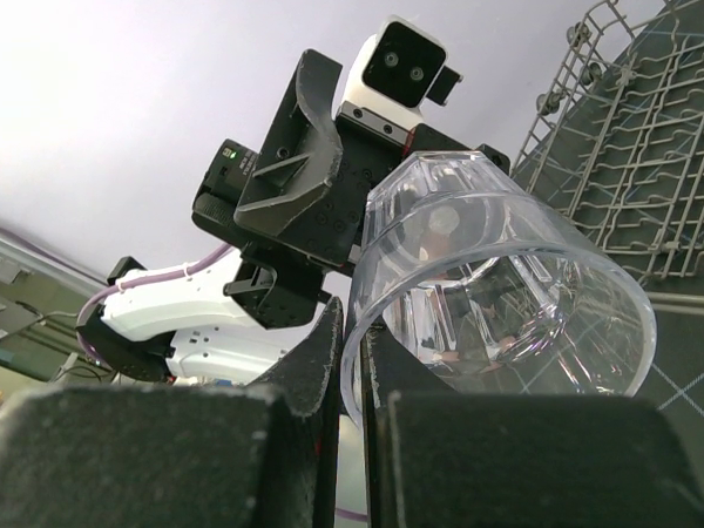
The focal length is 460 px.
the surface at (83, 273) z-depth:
0.777 metres
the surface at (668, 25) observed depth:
0.596 metres
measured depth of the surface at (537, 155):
0.695 metres
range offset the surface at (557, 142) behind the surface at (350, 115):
0.409 metres
